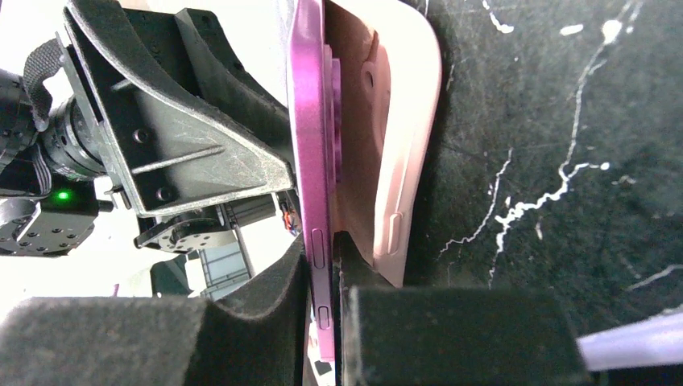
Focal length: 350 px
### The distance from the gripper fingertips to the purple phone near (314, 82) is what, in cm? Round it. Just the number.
9

